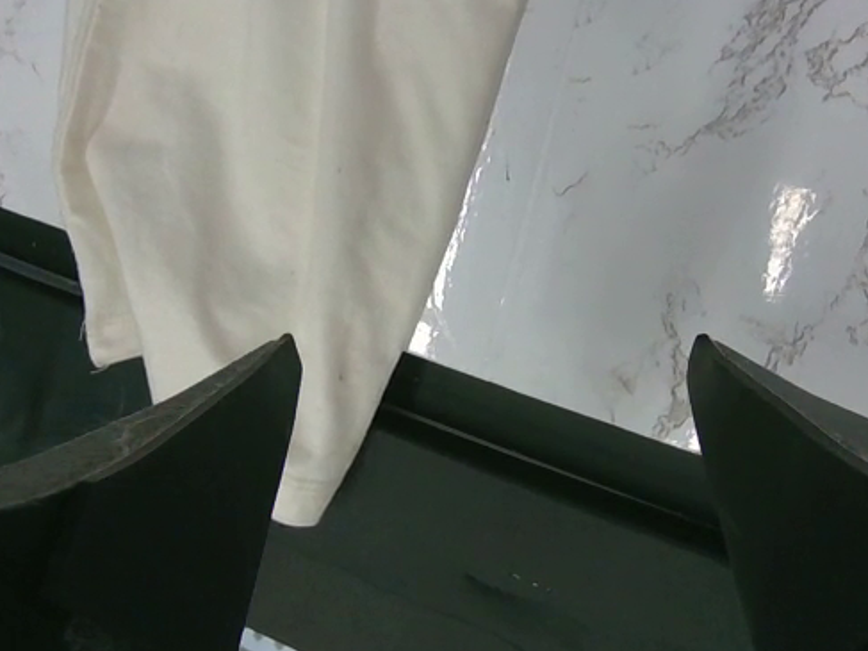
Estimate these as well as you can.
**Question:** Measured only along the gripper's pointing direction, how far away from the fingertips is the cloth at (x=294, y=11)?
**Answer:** Approximately 157 millimeters.

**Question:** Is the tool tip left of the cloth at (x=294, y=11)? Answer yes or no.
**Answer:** no

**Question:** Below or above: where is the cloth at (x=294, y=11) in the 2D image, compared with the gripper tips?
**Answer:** Above.

